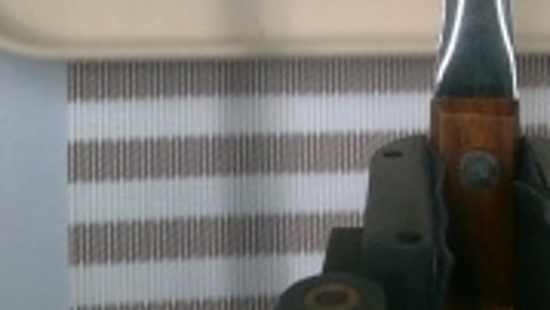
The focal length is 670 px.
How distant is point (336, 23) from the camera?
0.192 m

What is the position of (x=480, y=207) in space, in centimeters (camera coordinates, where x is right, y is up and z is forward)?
(2.7, -0.7, 8.5)

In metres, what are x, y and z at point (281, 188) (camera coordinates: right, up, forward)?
(0.003, -0.010, 0.193)

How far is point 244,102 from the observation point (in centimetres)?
19.5

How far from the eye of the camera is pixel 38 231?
0.199 m

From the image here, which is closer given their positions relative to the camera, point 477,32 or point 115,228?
point 477,32

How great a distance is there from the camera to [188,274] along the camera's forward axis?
195mm

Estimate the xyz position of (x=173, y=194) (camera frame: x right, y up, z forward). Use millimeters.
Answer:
(-27, -11, 196)

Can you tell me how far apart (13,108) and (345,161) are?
0.300ft

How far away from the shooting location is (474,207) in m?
0.085

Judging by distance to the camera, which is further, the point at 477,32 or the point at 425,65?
the point at 425,65

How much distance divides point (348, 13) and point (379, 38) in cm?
1.1

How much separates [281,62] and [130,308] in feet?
0.261

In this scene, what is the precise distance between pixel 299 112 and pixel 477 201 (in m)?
0.112

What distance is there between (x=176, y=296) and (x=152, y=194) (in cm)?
2.9

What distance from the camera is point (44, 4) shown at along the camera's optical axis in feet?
0.658

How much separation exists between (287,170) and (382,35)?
0.047 meters

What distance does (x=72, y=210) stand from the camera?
198 mm

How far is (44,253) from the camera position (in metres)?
0.199

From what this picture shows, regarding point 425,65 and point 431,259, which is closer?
point 431,259

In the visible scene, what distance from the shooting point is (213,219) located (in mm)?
195
